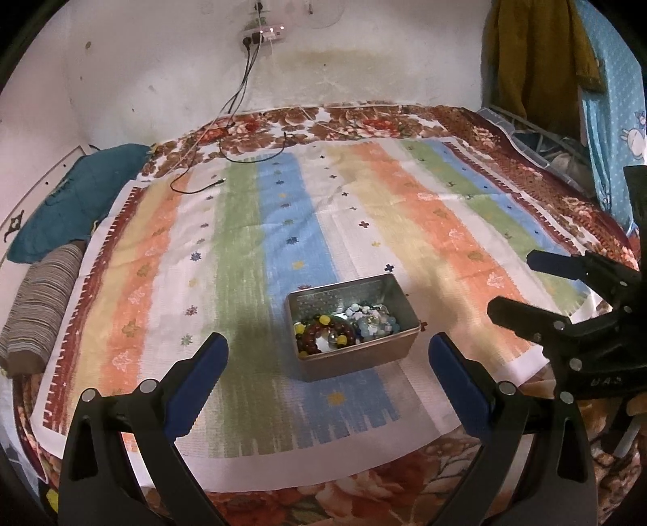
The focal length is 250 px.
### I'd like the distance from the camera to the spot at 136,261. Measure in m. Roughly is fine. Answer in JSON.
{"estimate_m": 0.42}

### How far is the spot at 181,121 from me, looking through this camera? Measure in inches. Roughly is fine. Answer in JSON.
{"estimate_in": 31}

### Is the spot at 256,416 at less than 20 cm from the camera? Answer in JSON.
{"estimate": false}

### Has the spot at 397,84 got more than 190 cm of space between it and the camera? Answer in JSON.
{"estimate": false}

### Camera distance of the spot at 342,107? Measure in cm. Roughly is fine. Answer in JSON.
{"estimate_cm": 91}

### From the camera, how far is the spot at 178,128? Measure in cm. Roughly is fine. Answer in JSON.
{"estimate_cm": 82}

